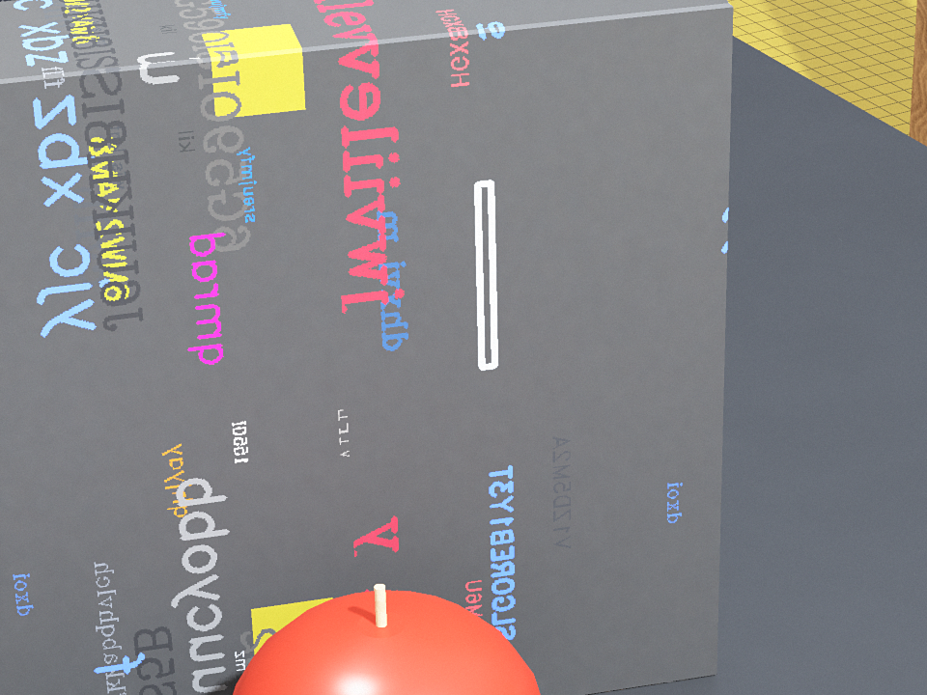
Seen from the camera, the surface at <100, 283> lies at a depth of 24 inches.
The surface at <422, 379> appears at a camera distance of 25 inches.
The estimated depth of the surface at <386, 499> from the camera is 26 inches.
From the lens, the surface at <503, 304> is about 25 inches away.
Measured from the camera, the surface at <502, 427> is 26 inches away.
